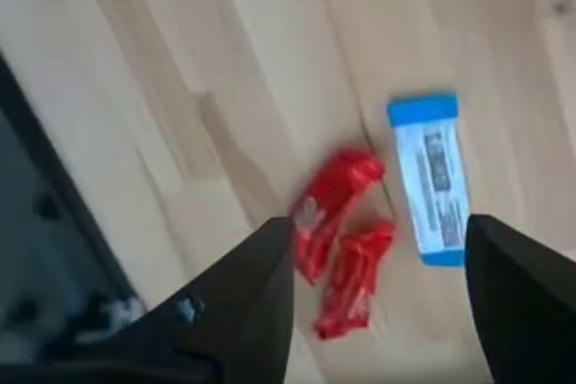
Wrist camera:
(1) If I'm looking through this camera, how far away is the blue-and-white bar at 430,179 (metres)?
Solution: 0.290 m
(2) Please work out how wide the blue-and-white bar at 430,179 is. Report lengths in metres.
Solution: 0.032 m
